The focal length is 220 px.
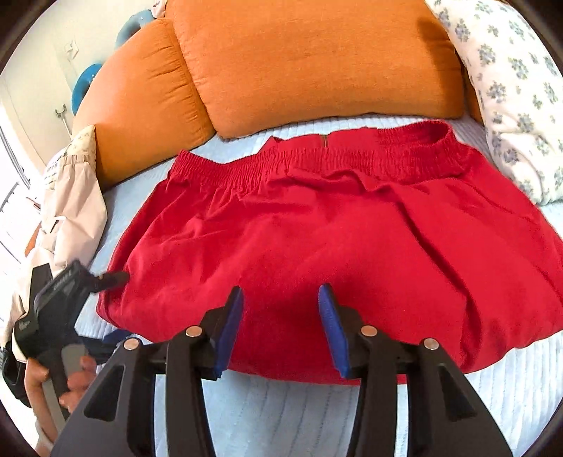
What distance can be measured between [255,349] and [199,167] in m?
0.28

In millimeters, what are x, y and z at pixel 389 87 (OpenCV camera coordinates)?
(192, -262, 285)

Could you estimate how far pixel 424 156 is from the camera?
20.5 cm

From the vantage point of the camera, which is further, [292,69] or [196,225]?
[292,69]

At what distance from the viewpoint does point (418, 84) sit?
0.860 ft

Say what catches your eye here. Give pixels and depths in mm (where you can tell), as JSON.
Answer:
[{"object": "floral pillow", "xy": [510, 88]}, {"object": "pale blue quilted bedspread", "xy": [281, 414], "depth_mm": 118}, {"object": "orange cushions", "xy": [316, 63], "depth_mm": 282}, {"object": "beige garment", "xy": [74, 211]}, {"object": "red skirt", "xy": [334, 228]}]

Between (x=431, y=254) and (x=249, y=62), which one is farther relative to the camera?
(x=249, y=62)

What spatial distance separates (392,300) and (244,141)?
1.388 ft

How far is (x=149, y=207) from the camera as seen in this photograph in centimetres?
28.6

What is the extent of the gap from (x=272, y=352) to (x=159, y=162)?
58.7 centimetres

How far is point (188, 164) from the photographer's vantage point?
311 millimetres

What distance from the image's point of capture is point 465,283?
4.29 inches

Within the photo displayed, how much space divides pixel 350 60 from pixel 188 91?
1.162 feet

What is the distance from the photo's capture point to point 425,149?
0.20m

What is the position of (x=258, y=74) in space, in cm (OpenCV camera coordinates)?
(-4.4, -29.1, 31.2)

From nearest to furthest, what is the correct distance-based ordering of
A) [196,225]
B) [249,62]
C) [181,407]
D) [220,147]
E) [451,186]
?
1. [181,407]
2. [451,186]
3. [196,225]
4. [249,62]
5. [220,147]

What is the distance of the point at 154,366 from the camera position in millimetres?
58

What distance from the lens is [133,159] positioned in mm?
475
